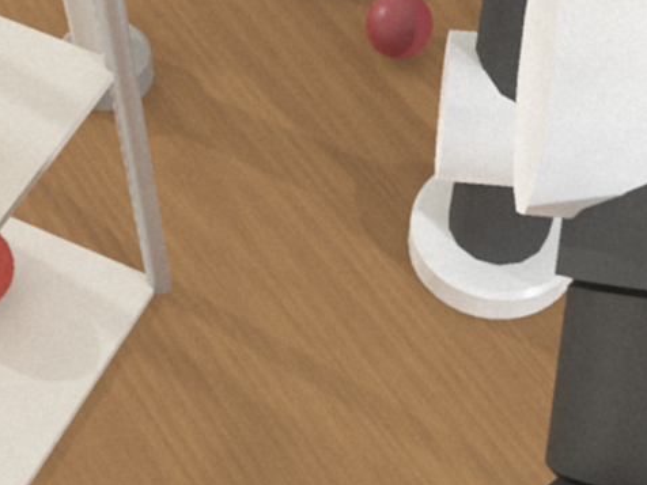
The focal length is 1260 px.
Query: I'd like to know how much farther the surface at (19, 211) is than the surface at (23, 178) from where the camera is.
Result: 287 mm
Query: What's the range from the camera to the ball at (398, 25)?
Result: 1033 mm
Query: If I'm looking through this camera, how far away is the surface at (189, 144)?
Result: 1023 mm
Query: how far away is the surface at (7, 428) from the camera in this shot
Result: 875 mm
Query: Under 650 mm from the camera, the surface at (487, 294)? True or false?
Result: false
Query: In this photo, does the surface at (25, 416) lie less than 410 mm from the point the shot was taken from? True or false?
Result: false
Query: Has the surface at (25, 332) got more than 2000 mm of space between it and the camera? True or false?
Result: false
